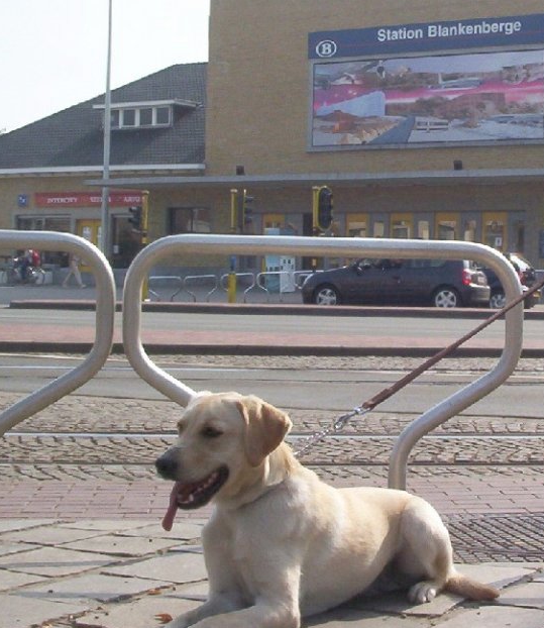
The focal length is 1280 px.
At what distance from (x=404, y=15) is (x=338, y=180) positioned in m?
6.93

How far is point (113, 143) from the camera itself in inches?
2136

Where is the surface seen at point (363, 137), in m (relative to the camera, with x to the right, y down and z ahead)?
(3.48, -6.67, 48.49)

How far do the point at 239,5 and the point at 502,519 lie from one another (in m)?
46.4

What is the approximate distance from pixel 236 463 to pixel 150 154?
49.3 meters

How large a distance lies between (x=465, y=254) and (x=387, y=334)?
14861 millimetres

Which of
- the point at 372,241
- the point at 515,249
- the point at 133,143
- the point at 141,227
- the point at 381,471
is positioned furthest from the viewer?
the point at 133,143

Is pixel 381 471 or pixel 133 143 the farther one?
pixel 133 143

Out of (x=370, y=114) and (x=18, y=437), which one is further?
(x=370, y=114)

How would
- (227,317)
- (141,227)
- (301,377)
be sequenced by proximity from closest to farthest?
1. (301,377)
2. (227,317)
3. (141,227)

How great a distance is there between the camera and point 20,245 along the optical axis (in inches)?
226

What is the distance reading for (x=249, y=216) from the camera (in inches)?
1416

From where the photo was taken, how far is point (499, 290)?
3272 cm

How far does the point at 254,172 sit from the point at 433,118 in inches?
295

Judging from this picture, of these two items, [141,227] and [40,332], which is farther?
[141,227]

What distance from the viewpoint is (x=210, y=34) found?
51.4m

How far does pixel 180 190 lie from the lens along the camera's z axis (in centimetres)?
5193

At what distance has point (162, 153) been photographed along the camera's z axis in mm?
52628

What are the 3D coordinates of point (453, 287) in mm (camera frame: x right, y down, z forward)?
(4636, -683, 32710)

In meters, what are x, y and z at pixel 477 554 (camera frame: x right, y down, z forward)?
(0.89, 1.04, 5.54)

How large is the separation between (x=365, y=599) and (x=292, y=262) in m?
35.3

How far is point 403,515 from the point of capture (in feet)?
15.8

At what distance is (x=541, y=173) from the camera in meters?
42.7
